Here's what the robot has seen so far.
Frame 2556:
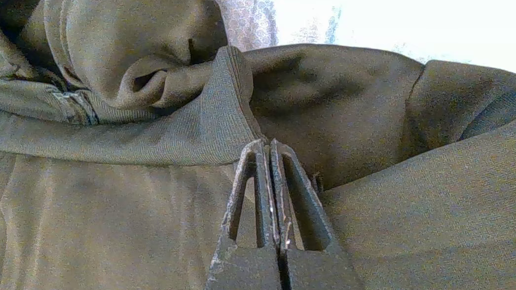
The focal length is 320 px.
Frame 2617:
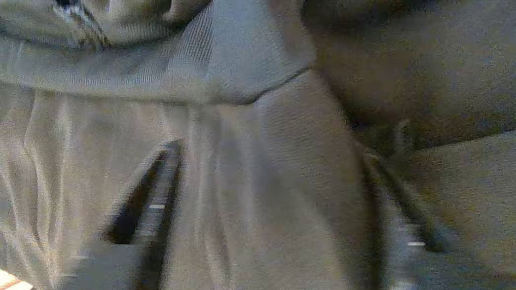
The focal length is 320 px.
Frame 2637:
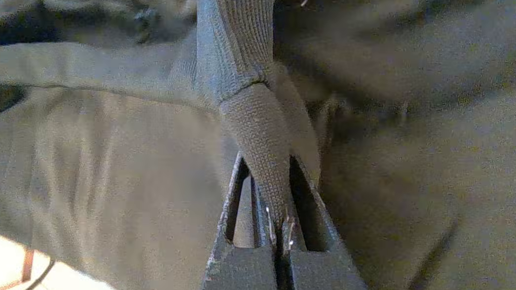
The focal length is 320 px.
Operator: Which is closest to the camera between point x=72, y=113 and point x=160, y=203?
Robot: Point x=160, y=203.
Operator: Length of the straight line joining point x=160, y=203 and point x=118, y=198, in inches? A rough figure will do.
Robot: 2 in.
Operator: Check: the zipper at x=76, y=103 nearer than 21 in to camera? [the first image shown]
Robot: Yes.
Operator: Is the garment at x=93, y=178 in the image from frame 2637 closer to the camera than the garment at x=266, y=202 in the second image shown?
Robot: No.
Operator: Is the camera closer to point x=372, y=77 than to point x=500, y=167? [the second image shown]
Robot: No.
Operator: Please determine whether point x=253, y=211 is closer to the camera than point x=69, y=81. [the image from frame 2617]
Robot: Yes.
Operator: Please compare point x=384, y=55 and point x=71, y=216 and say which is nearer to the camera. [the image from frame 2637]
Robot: Point x=384, y=55.
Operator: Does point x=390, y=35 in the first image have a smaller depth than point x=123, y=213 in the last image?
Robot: Yes.
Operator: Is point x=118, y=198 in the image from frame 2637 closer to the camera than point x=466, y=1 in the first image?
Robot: No.
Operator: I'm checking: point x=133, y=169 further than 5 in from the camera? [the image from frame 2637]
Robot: Yes.
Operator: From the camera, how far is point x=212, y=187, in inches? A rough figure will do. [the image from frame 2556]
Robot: 8 in.
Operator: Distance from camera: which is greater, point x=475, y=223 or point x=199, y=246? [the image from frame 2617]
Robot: Point x=199, y=246.
